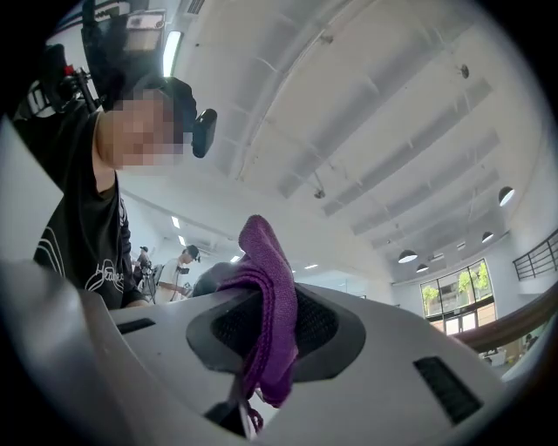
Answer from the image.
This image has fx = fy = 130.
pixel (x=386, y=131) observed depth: 1823 mm
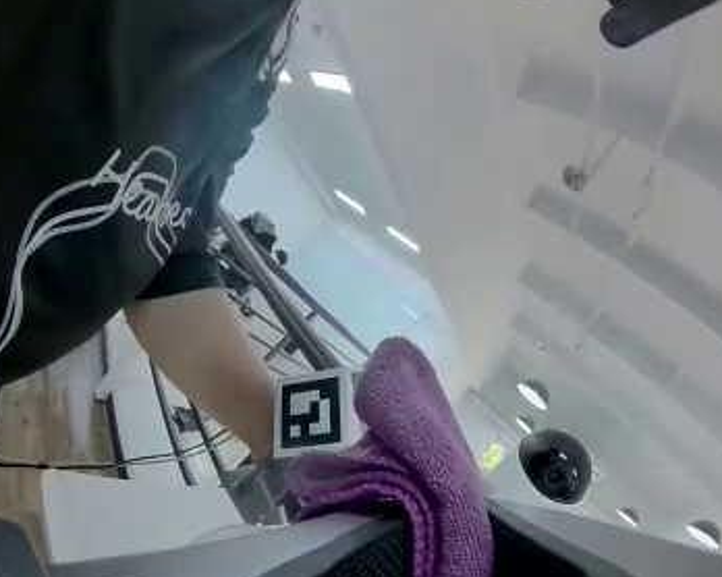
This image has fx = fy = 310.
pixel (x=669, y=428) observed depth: 3031 mm
